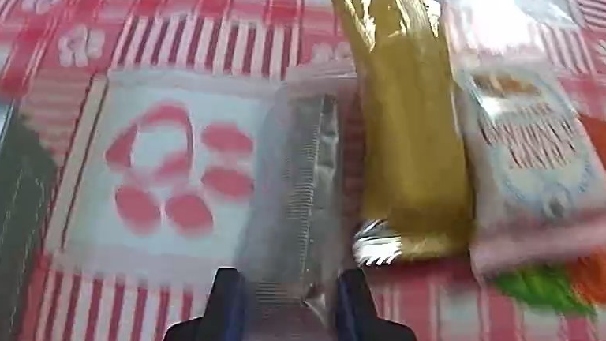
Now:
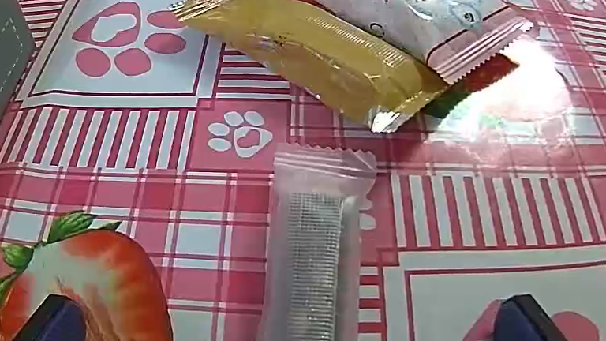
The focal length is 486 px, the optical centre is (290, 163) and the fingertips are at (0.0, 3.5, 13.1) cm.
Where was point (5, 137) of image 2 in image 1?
[41, 308]
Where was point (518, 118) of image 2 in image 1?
out of view
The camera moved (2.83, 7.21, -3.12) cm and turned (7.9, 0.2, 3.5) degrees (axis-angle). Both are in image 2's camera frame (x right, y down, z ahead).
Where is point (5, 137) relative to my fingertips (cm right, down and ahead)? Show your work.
In image 1: (41, 308)
Lens distortion: too large to triangulate
Depth by eye ≈ 14.6 cm
Right of the camera ≈ -9.7 cm
Down from the camera ≈ -0.9 cm
Offset = (right, down, depth) − fingertips = (-9.7, -0.9, 14.6) − (0.0, 3.5, 13.1) = (-9.7, -4.4, 1.5) cm
Between the fingers? no
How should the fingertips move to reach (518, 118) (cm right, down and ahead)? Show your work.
In image 1: out of view, so can't triangulate
Depth by eye ≈ 15.2 cm
Right of the camera ≈ 7.8 cm
Down from the camera ≈ -1.6 cm
Offset = (right, down, depth) − fingertips = (7.8, -1.6, 15.2) − (0.0, 3.5, 13.1) = (7.8, -5.1, 2.1) cm
Between the fingers? no
